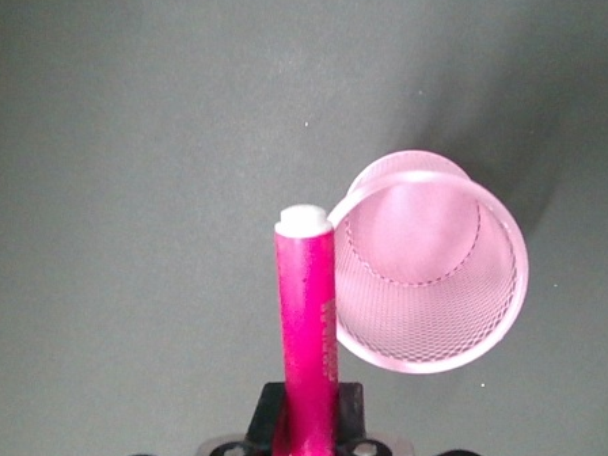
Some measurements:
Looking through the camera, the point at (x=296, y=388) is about 0.142 meters away.
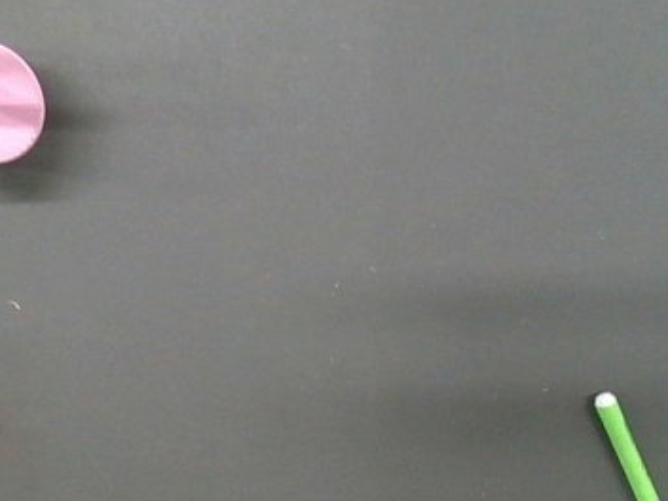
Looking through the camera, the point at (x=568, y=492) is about 0.564 meters away.
